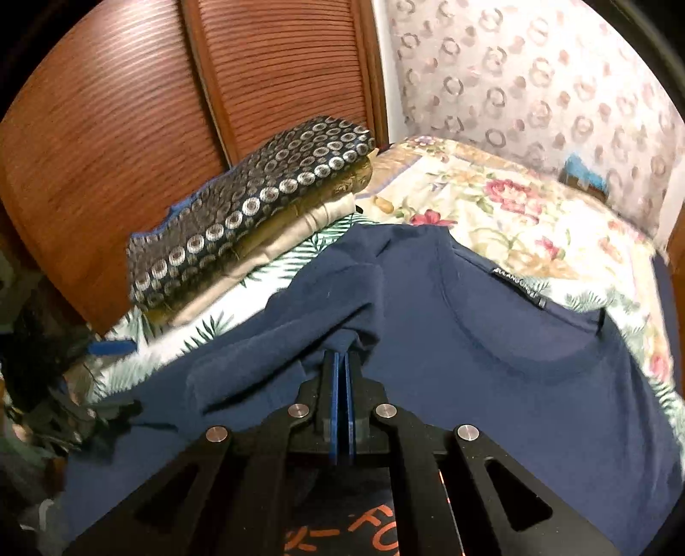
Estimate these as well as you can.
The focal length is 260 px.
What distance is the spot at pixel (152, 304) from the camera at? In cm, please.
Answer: 21.7
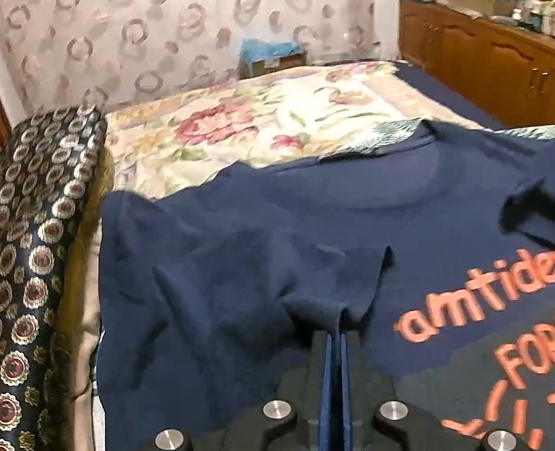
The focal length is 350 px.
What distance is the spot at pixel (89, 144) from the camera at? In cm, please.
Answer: 22.0
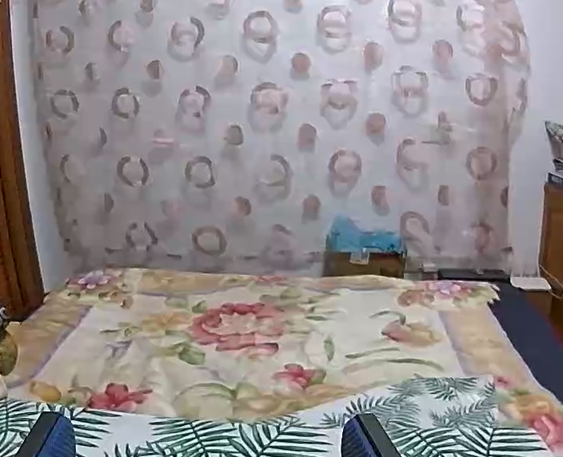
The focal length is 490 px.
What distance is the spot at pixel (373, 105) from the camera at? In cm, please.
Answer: 200.4
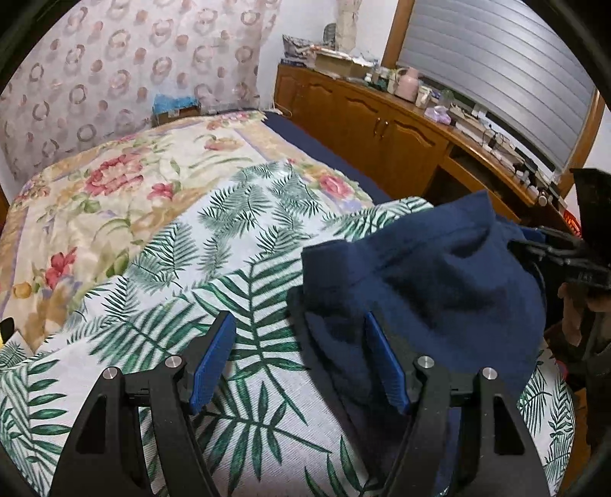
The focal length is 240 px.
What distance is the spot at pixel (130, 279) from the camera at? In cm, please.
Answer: 35.0
